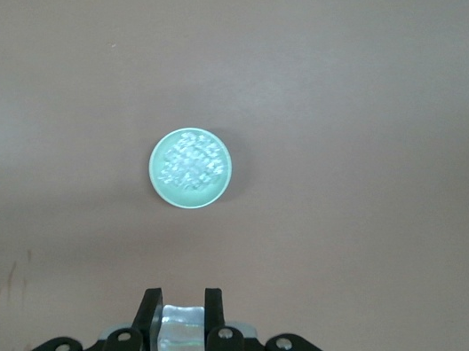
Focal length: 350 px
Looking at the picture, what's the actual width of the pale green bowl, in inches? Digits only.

5.6

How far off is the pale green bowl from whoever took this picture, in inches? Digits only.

23.6

